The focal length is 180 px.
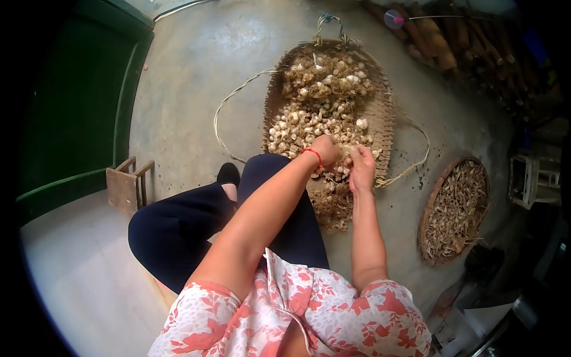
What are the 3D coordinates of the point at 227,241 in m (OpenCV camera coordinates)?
(-0.090, 0.087, 0.223)

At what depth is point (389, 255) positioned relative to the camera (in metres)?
0.73

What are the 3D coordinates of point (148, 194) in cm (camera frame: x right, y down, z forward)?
(-70.1, 8.3, 66.7)

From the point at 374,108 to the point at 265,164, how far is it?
42.8cm

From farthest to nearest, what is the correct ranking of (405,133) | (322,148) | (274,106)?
(405,133) → (274,106) → (322,148)

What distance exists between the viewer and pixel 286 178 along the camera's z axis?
1.006ft

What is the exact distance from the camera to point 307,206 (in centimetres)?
39.5

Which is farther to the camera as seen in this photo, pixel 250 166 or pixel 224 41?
pixel 224 41

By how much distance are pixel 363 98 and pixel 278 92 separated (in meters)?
0.29

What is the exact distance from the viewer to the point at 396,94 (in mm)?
586

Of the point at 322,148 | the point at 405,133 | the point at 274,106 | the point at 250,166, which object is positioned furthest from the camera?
the point at 405,133

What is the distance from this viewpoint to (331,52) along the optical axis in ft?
1.49

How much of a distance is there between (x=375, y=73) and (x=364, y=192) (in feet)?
1.28

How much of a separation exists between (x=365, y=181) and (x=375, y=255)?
0.586ft

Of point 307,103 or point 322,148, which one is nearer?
point 322,148

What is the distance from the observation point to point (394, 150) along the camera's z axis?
24.37 inches

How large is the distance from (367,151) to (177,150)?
27.42 inches

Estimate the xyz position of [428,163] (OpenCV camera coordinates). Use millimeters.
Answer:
(566, -55, 628)

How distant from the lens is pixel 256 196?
276mm

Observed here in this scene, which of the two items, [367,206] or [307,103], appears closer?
[367,206]

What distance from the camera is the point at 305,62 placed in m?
0.46

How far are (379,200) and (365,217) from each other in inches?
12.44

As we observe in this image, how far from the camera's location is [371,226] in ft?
1.28
